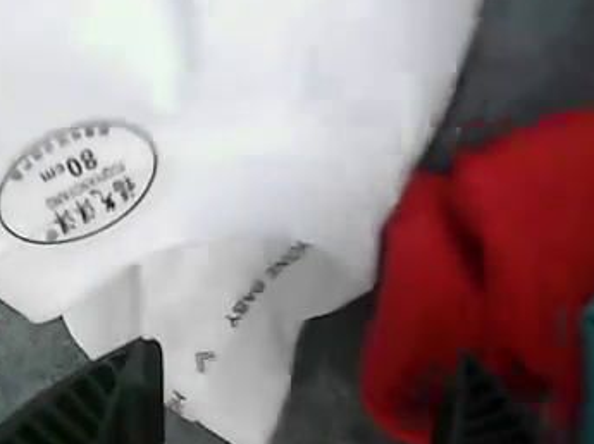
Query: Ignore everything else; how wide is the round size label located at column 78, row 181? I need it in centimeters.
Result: 2.5 centimeters
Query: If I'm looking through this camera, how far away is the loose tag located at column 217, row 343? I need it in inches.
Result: 7.2 inches
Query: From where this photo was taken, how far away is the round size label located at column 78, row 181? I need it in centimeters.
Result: 17.9 centimeters
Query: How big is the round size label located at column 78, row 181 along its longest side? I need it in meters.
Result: 0.039 meters
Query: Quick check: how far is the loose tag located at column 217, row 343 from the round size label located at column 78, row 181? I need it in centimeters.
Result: 5.0 centimeters
